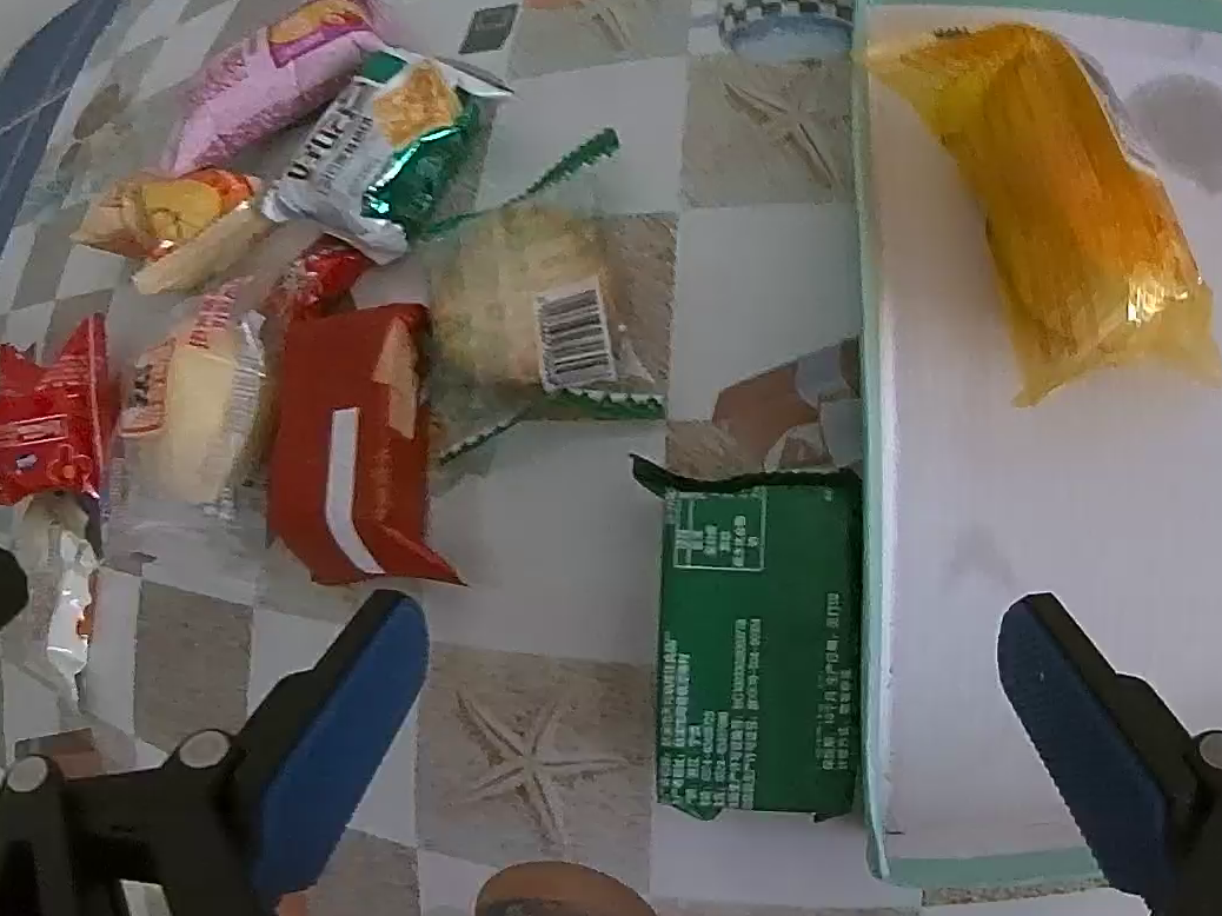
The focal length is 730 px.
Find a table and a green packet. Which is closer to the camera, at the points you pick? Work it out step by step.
Table: pixel (530, 750), depth ≈ 16.3 cm
Green packet: pixel (762, 650), depth ≈ 13.9 cm
Compare the depths: 13.9 < 16.3
Answer: green packet
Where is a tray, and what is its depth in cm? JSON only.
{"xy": [881, 385], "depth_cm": 14.8}
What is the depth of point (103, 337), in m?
0.209
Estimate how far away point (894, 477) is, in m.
0.166
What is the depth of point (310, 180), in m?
0.200
